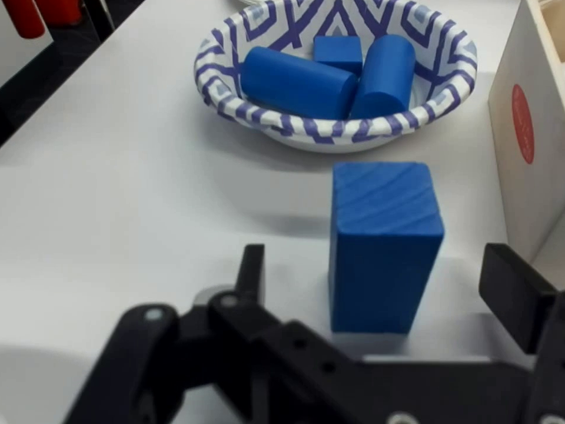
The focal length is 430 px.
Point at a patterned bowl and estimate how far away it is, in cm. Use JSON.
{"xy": [318, 127], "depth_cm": 19.0}
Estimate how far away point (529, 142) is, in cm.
18.2
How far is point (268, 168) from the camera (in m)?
0.230
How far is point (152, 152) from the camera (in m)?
0.241
